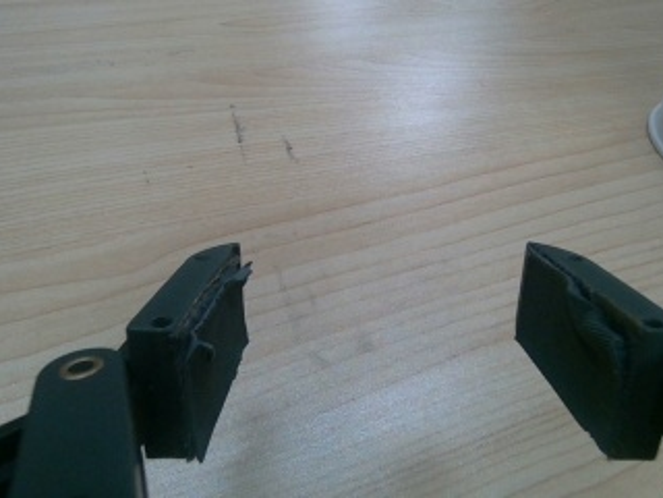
Where along the depth axis is point (365, 428), counting from the camera? Answer in a sentence.
The depth is 13.7 cm.
Is point (25, 198) less than 34 cm away from where the picture was taken? Return a boolean.
true
i need the depth for point (96, 268)
Tell me briefly.
Maybe 16.4 cm.
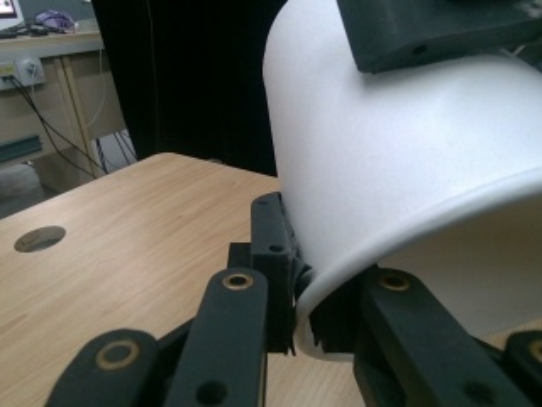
Where along the depth axis is point (231, 119), counting from the camera? Answer in a sentence.
The depth is 129.0 cm.
Is point (122, 295) less than 10 cm away from where the picture was taken? Return a boolean.
false
i need the depth for point (141, 239)
Tell me briefly.
Maybe 36.9 cm.
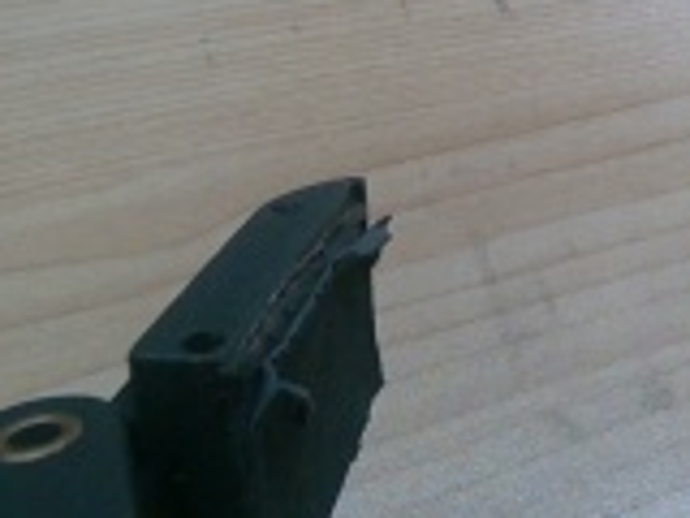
Where along the depth axis is point (592, 230), counting from the camera? Answer in a sentence.
The depth is 16.9 cm.
Is point (644, 433) less than 6.8 cm away from where the picture was taken? Return a boolean.
false
i need the depth for point (666, 338)
Tell me briefly.
Maybe 15.5 cm.
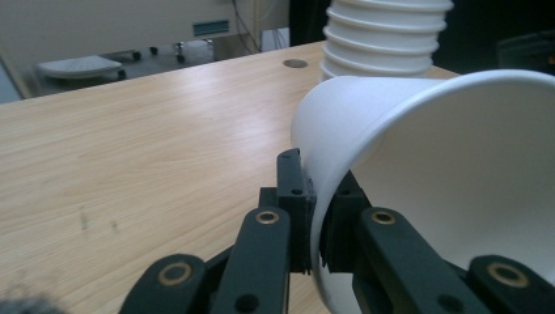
Where along the depth axis is point (96, 230), counting from the camera? Answer in a sentence.
The depth is 23.4 cm.
Is point (26, 110) less than 52 cm away from where the picture was taken? Return a boolean.
true
i need the depth for point (41, 84)
Tell me briefly.
Maybe 170.1 cm.
